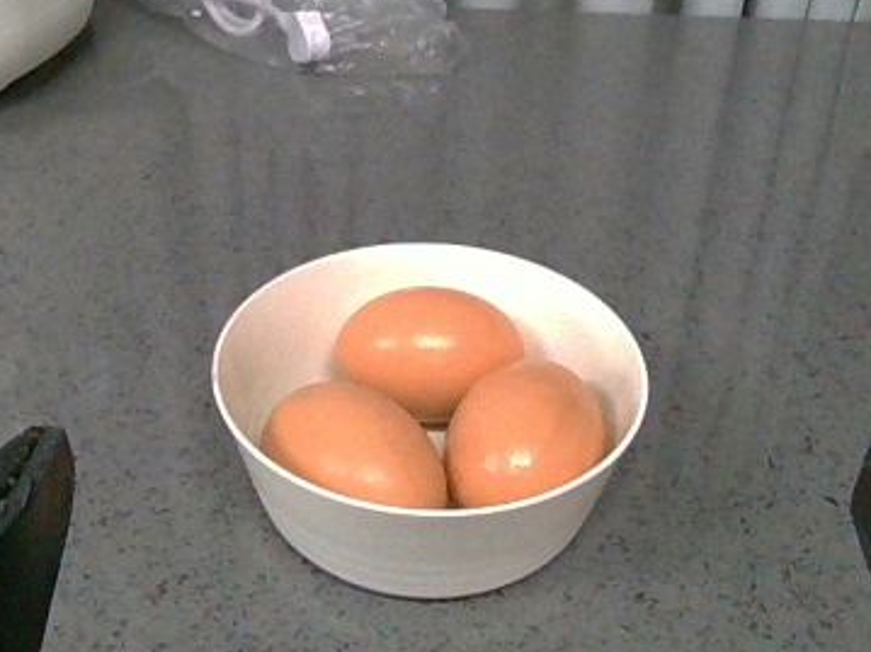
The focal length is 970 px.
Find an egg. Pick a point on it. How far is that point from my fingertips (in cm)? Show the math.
Where the fingertips would meet: at (446, 463), depth ≈ 10.0 cm
Egg: at (527, 430), depth ≈ 24.6 cm
Ahead = object depth − fingertip depth = 24.6 − 10.0 = 14.6 cm
Right of the fingertips ≈ 3.2 cm
Down from the fingertips ≈ 2.4 cm
Total distance = √(ahead² + right² + down²) = √(14.6² + 3.2² + 2.4²) = 15.1 cm
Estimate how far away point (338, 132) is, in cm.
51.9
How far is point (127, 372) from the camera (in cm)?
33.3
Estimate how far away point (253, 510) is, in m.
0.28
